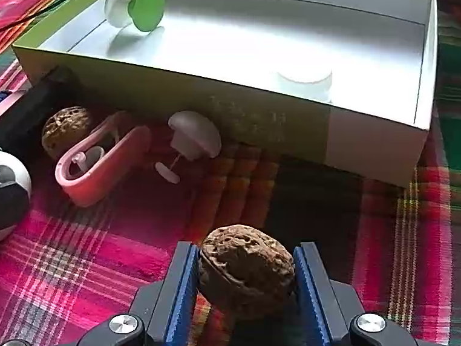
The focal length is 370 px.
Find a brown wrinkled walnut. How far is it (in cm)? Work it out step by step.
Position in the image: (245, 271)
Opposite edges: (201, 252), (290, 293)
Apparent size = sqrt((290 - 201)**2 + (293 - 252)**2) = 98 px
Real size ~ 3.0 cm
Depth = focal length * real size / apparent size = 370 * 3.0 / 98 = 11.3 cm
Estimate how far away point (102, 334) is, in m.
0.07
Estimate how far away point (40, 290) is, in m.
0.13
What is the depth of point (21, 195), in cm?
14.5
